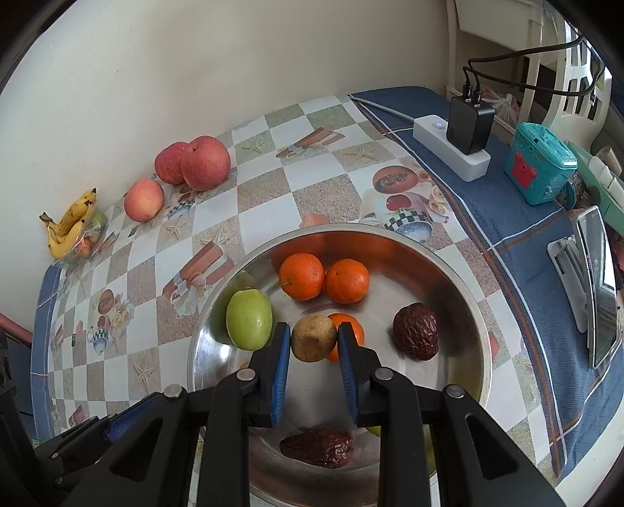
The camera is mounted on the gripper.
Operator: Please determine whether the spot at pixel (250, 404) is closer to the camera than the spot at pixel (261, 70).
Robot: yes
Operator: Taking the spot at pixel (302, 455) as the reference, how far behind it is the spot at pixel (373, 185) in depth? [mm] Roughly is fine.
Robot: around 111 millimeters
Operator: From the camera's point of view, which is nearer: the spot at pixel (272, 199) or the spot at pixel (312, 470)?
Robot: the spot at pixel (312, 470)
